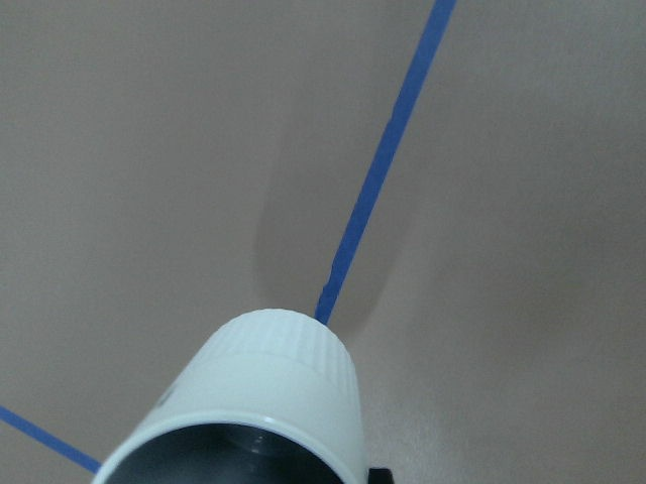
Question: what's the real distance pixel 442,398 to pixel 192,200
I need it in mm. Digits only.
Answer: 181

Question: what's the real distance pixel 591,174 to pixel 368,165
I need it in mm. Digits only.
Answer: 108

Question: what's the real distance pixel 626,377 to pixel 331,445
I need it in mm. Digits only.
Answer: 195

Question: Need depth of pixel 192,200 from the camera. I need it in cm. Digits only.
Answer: 27.3

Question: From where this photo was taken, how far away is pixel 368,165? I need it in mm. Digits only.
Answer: 248

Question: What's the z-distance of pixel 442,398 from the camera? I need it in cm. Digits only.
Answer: 25.5

